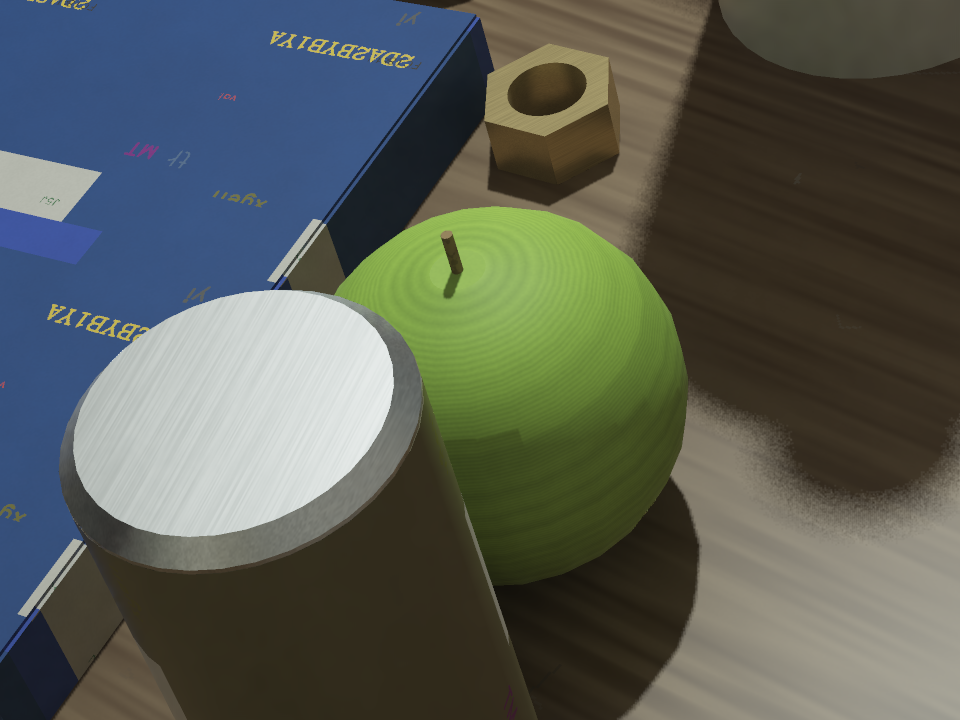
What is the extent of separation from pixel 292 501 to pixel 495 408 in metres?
0.093

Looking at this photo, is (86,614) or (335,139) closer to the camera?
(86,614)

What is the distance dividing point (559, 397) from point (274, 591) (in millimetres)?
102

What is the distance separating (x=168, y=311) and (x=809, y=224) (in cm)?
15.7

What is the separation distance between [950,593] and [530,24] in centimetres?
23.4

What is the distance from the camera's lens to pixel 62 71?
2.245 ft

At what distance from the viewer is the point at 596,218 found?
2.091ft

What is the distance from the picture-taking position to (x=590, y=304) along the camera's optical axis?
0.517 metres

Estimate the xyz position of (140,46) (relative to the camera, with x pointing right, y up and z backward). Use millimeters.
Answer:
(-92, 85, -684)

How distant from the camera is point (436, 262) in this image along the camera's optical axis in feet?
1.721

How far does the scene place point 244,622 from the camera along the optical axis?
0.431 meters

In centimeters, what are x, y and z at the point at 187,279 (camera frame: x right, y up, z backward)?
(-7.1, 2.0, -61.4)

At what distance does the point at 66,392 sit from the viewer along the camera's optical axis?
0.595m

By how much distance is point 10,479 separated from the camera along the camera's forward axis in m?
0.579

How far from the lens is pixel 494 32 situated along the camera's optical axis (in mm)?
699

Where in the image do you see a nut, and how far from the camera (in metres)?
(553, 114), 0.642 metres

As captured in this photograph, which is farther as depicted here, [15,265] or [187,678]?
[15,265]

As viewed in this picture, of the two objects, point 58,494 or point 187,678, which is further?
point 58,494
